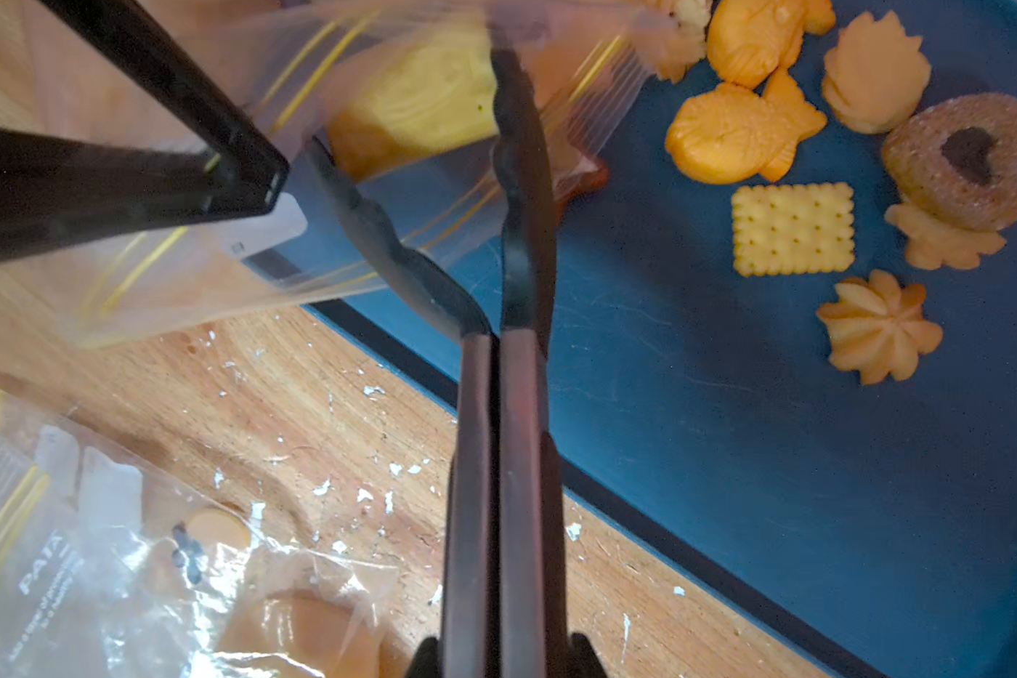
> In the picture, would the blue tray at [906, 519] be moved right or left to get to the bag at [126, 662]?
Left.
> To get to the bag at [126, 662], must the yellow rectangular biscuit move right or left in the picture?
Left.
> The bag at [126, 662] won't move. To reach it, does the yellow rectangular biscuit go up or down in the image?
Down.
